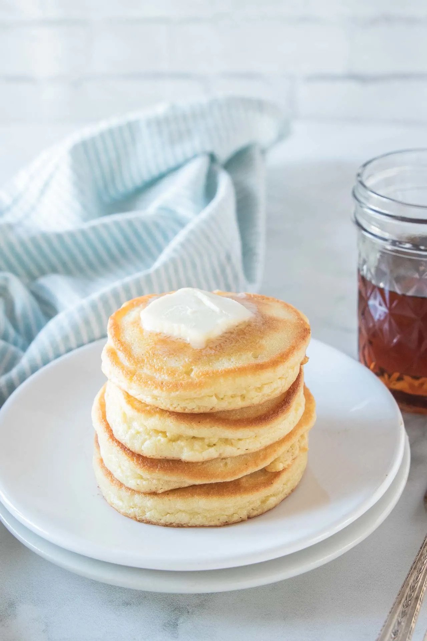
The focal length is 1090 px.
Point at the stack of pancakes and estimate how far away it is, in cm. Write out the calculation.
Position in the image: (203, 417)
Opposite edges: (103, 492), (309, 336)
Size in the image = sqrt((309 - 103)^2 + (492 - 336)^2) = 258 px
Real size: about 10.6 cm
Distance from the camera = focal length * real size / size in the image = 1090 * 10.6 / 258 = 44.8 cm
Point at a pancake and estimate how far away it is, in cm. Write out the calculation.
Position in the image: (186, 470)
Opposite edges: (103, 461), (294, 451)
Size in the image = sqrt((294 - 103)^2 + (461 - 451)^2) = 191 px
Real size: about 7.9 cm
Distance from the camera = focal length * real size / size in the image = 1090 * 7.9 / 191 = 45.1 cm
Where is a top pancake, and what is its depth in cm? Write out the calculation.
Position in the image: (212, 365)
Opposite edges: (102, 367), (304, 351)
Size in the image = sqrt((304 - 102)^2 + (367 - 351)^2) = 203 px
Real size: about 8.3 cm
Distance from the camera = focal length * real size / size in the image = 1090 * 8.3 / 203 = 44.6 cm
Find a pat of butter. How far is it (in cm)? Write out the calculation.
Position in the image: (193, 315)
Opposite edges: (141, 315), (252, 314)
Size in the image = sqrt((252 - 141)^2 + (315 - 314)^2) = 111 px
Real size: about 4.8 cm
Distance from the camera = focal length * real size / size in the image = 1090 * 4.8 / 111 = 47.1 cm
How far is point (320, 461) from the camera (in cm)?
48.4
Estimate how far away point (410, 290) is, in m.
0.539
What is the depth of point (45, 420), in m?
0.511
